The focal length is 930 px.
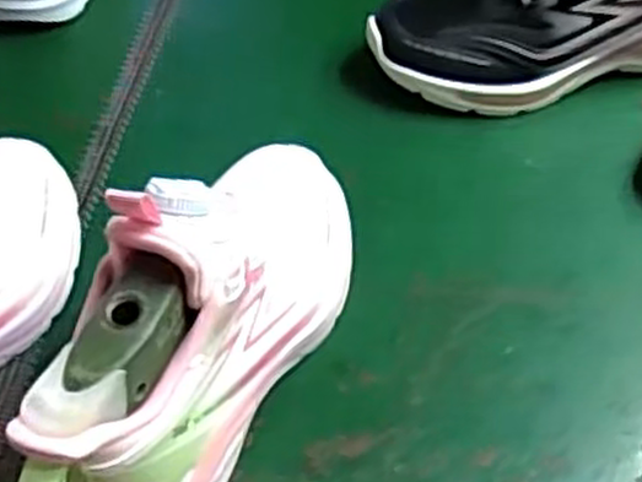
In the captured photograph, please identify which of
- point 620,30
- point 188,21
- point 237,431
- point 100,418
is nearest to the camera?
point 100,418

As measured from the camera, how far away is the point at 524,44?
0.544 meters

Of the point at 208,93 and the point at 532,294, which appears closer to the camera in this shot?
the point at 532,294

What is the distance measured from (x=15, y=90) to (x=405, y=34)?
0.986 ft

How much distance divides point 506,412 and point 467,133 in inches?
7.51

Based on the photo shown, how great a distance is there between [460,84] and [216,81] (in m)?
0.155

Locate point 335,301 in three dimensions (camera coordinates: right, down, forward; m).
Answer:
(0.008, 0.031, 0.479)

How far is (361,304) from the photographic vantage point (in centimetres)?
49.3

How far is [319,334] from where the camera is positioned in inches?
18.55

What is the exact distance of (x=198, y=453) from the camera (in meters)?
0.400

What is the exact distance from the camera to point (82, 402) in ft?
1.131

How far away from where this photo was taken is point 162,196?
37.9 cm

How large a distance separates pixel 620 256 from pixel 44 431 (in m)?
0.321

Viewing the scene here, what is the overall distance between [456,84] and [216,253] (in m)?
0.225

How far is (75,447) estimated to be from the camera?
34.3cm

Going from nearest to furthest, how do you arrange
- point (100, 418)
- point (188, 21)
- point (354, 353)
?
point (100, 418), point (354, 353), point (188, 21)

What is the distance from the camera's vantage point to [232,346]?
40.9 cm

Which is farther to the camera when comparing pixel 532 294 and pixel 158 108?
pixel 158 108

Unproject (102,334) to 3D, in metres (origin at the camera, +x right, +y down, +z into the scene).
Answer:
(-0.084, 0.036, 0.364)

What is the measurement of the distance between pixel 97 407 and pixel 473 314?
21.4 cm

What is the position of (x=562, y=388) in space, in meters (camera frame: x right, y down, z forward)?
(0.120, 0.073, 0.457)

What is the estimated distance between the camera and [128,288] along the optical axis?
0.375 meters
